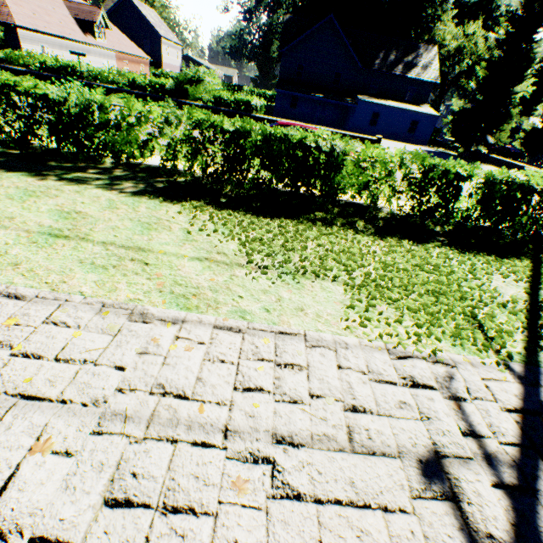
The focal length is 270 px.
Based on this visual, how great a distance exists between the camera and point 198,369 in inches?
113

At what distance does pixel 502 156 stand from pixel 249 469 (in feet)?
177

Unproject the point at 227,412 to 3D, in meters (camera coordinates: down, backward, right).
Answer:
(1.32, -2.54, -0.41)

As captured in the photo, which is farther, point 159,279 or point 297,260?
point 297,260

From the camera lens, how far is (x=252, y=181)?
734cm

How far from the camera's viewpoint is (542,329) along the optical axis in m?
4.59

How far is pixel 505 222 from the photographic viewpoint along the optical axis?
7852 millimetres

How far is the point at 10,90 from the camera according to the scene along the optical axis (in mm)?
6449

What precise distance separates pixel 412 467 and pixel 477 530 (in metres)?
0.53

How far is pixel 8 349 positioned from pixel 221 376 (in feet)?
6.91

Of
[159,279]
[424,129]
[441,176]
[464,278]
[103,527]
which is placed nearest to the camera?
[103,527]

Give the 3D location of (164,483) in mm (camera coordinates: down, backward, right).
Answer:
(1584, -2031, -803)

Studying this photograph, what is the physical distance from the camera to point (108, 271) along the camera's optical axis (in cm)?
396

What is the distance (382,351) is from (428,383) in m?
0.60

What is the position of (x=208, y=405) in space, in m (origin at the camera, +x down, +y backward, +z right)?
(1.27, -2.57, -0.60)

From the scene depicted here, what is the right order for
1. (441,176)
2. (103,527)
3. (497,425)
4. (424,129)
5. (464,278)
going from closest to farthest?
(103,527)
(497,425)
(464,278)
(441,176)
(424,129)

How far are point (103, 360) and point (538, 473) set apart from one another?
14.3 ft

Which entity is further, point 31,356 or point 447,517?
point 31,356

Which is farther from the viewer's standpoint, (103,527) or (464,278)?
(464,278)

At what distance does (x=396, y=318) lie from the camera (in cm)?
409

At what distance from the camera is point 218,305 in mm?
3750

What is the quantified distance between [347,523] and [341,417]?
31.6 inches

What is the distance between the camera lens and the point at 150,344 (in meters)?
3.03
